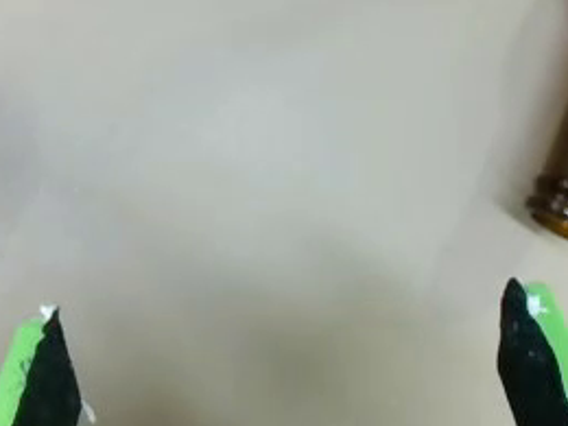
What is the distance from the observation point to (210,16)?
24.9 cm

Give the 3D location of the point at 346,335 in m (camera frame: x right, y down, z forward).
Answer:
(0.020, 0.040, 0.255)

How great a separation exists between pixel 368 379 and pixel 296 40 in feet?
0.370

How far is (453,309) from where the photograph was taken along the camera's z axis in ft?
0.856

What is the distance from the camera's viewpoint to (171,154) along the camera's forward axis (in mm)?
247

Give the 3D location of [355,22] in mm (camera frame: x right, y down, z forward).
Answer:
(24, -63, 257)

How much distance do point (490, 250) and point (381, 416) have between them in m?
0.066

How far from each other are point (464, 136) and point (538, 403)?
15.2 cm

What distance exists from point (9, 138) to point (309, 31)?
10.2cm

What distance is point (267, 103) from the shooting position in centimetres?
25.2

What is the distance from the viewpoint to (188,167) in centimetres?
24.8

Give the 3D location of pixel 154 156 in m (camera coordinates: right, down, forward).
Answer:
(-0.041, -0.018, 0.246)

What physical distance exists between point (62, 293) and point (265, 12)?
0.365 ft

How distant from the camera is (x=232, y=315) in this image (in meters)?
0.250

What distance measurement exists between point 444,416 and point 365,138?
0.097 metres

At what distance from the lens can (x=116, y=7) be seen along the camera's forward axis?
244mm

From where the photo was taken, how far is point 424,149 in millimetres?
260

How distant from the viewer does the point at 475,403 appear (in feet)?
0.859
